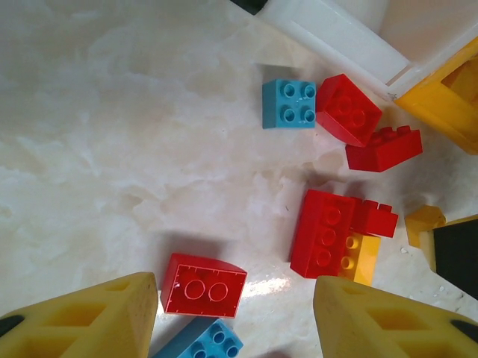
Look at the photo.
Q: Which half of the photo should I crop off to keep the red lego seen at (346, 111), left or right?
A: left
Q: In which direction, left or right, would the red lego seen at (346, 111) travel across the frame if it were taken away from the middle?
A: right
